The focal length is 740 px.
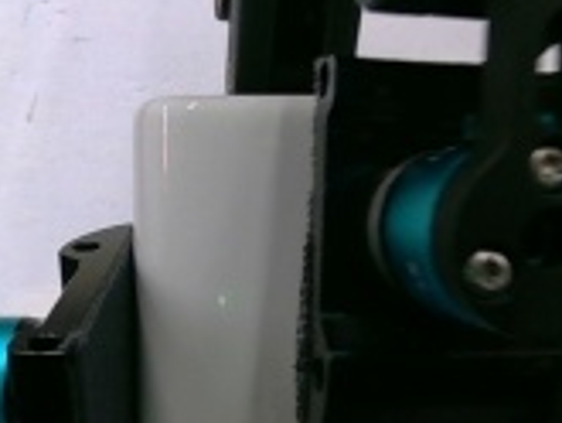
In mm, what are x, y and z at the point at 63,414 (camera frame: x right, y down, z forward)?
(-21, 20, 70)

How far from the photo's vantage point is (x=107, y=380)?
0.079 meters

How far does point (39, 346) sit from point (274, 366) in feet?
0.092

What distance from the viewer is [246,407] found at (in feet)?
0.283

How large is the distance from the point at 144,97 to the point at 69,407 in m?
0.255

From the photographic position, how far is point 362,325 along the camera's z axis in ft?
0.235

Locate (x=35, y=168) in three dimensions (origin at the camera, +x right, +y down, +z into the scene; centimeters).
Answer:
(-9.9, -1.7, 29.7)

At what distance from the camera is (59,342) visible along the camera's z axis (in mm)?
70

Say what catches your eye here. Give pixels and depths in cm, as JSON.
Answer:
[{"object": "white charger", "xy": [233, 325], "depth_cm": 8.5}]

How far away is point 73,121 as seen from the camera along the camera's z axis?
308 millimetres

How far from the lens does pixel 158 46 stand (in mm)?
327

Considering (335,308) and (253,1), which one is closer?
(335,308)

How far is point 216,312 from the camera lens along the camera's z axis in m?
0.085

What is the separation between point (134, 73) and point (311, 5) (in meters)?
0.200

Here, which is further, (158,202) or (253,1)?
(253,1)

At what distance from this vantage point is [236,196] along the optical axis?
83mm
